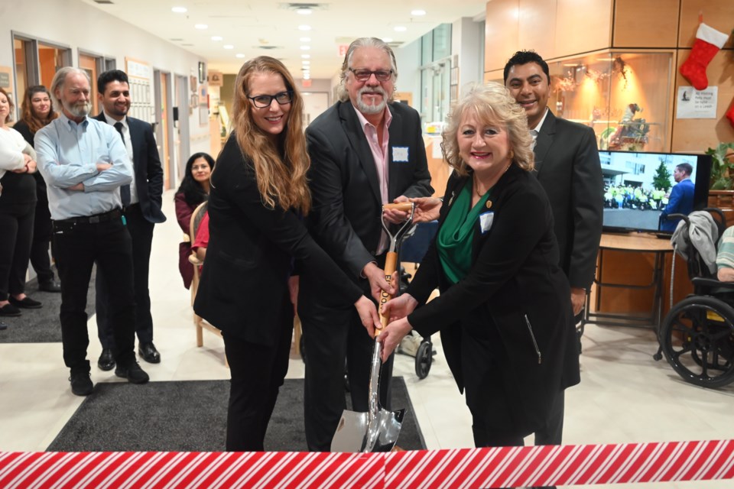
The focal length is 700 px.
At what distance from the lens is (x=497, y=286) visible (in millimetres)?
1802

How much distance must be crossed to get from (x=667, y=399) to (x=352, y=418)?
2.22 meters

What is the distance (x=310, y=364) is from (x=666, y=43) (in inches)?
153

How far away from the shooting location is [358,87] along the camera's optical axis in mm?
2406

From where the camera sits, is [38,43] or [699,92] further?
[38,43]

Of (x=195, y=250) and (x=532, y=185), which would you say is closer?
(x=532, y=185)

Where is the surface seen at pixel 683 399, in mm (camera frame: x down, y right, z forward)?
(820, 1673, 3684)

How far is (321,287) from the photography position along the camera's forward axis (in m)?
2.39

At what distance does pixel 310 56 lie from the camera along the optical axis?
1741 cm

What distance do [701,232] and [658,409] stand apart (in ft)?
3.40

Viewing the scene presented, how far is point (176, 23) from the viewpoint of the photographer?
35.1 feet

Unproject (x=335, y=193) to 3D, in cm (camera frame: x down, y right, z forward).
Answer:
(-17, -11, 235)

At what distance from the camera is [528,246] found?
1.79 metres

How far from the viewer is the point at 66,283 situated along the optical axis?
3463 mm

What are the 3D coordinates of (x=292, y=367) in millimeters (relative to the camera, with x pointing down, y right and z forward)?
(725, -441, 4113)

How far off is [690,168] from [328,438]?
3.29 meters

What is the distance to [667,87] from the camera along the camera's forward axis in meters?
5.02

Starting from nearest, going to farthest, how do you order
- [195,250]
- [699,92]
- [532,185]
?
1. [532,185]
2. [195,250]
3. [699,92]

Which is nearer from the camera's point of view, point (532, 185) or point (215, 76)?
point (532, 185)

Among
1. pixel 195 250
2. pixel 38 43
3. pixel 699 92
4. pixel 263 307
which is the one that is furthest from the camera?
pixel 38 43

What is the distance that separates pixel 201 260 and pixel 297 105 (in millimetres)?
2074

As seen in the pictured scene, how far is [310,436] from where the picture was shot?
2521 millimetres

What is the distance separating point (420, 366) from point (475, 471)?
2.49 m
